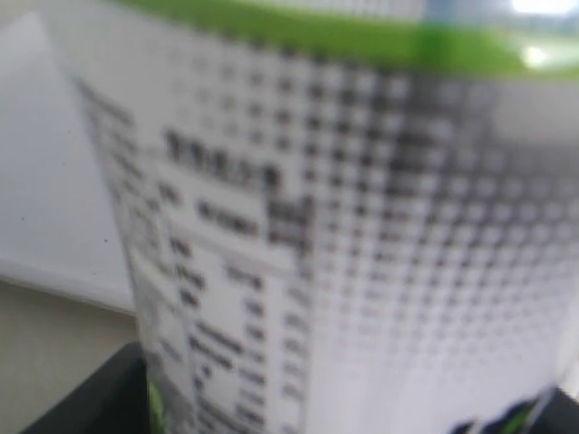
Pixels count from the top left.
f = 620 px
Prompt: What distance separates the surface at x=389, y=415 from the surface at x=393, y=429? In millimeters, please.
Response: 2 millimetres

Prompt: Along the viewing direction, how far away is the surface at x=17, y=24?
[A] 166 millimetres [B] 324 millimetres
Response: [B] 324 millimetres

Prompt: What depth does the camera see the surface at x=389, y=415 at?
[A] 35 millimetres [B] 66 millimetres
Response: [B] 66 millimetres

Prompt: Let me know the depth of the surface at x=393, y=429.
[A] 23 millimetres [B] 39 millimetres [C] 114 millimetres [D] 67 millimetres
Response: [D] 67 millimetres

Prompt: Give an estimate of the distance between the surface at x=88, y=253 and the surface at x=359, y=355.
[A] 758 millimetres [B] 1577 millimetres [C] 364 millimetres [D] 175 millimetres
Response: [D] 175 millimetres

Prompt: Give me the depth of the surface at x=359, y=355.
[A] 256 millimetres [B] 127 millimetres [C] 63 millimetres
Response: [C] 63 millimetres

